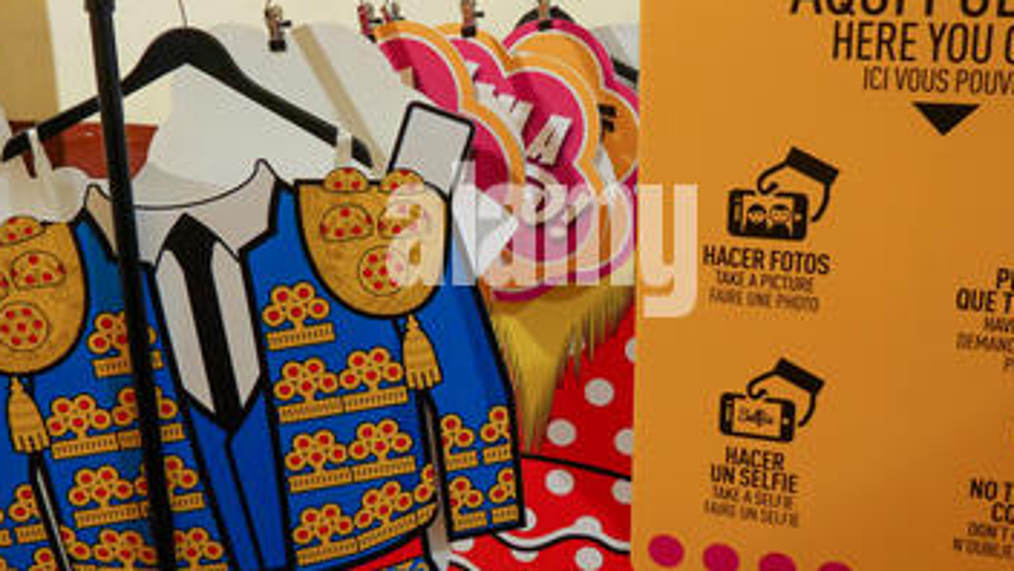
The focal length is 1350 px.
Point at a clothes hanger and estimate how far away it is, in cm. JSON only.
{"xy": [203, 62], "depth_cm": 164.2}
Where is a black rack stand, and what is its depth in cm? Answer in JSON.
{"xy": [122, 174], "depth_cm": 161.6}
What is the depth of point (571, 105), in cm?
179.0
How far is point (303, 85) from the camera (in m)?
1.66
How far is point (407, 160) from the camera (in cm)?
165.1
